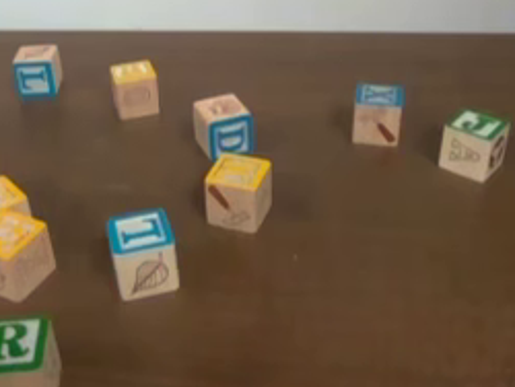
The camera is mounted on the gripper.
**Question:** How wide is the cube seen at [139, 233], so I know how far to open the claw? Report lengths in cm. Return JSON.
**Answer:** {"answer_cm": 2.9}

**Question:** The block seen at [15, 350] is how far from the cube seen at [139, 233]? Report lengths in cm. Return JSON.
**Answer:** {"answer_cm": 8.3}

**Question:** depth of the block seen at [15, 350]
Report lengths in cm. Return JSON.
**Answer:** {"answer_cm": 27.5}

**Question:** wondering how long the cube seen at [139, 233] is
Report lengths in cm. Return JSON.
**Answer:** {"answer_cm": 4.2}

